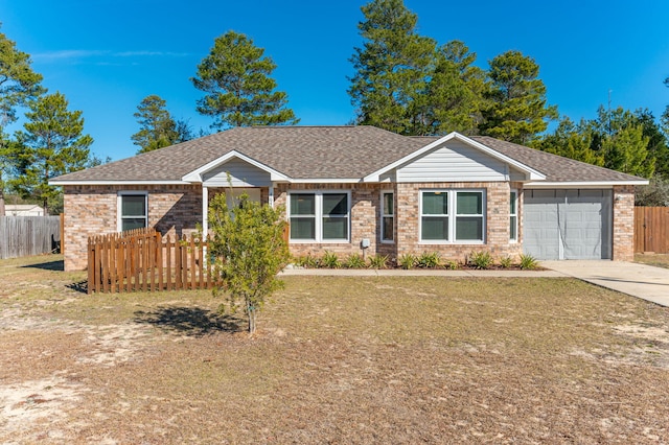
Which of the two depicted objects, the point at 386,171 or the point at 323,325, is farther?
the point at 386,171

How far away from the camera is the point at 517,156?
1795cm

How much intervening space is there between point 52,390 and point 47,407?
0.48 metres

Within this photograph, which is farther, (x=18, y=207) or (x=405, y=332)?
(x=18, y=207)

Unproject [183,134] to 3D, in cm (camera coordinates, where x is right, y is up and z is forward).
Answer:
(-1500, 877, 4297)

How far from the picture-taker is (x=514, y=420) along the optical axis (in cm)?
392

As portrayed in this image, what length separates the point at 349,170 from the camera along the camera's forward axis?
605 inches

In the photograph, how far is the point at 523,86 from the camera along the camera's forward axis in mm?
32188

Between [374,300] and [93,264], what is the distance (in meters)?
6.53

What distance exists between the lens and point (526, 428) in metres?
3.77

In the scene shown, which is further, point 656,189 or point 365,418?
point 656,189

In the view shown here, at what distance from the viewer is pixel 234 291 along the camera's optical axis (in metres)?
6.21

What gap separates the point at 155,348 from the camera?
600 cm

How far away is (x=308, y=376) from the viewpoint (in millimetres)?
4977

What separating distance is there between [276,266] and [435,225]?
917 centimetres

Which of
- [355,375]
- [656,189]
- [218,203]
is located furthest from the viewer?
[656,189]

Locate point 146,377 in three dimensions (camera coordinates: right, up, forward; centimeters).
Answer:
(-213, -176, 491)

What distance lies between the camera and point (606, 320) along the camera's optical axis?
7.56m

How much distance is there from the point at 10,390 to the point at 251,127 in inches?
699

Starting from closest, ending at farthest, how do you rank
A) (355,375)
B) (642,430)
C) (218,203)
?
(642,430) < (355,375) < (218,203)

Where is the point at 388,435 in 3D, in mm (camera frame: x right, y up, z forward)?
(456, -1800, 3662)

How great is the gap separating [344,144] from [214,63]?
19.0 metres

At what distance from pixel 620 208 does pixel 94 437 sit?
17.9 m
